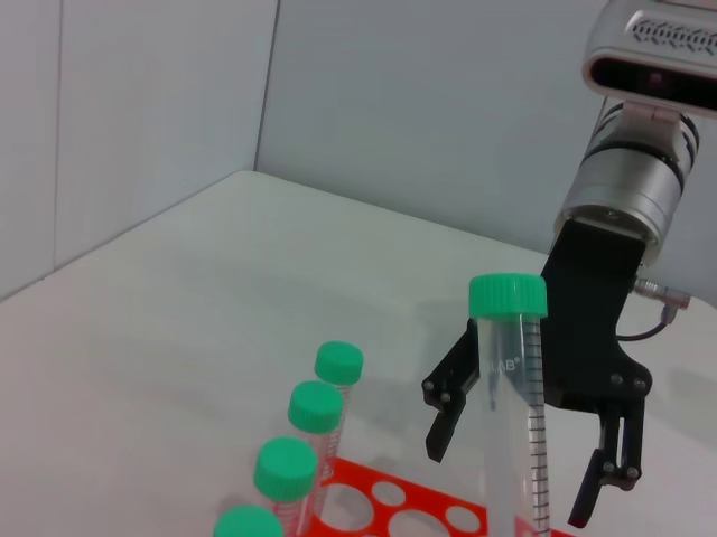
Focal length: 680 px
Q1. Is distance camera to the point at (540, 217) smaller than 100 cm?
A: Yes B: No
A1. A

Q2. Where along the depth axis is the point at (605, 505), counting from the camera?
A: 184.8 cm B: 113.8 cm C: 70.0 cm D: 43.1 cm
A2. D

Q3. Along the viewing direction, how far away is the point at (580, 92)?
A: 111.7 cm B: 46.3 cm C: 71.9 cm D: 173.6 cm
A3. C

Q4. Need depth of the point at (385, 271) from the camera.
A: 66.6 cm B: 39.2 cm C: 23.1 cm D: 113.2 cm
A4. A

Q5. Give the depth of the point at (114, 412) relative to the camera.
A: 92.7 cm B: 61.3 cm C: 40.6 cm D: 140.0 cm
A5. C

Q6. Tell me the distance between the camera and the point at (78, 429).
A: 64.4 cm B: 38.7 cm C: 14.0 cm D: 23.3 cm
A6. B

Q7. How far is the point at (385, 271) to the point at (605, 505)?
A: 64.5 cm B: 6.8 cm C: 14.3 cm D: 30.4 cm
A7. D

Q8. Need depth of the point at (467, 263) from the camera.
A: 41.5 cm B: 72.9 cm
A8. B

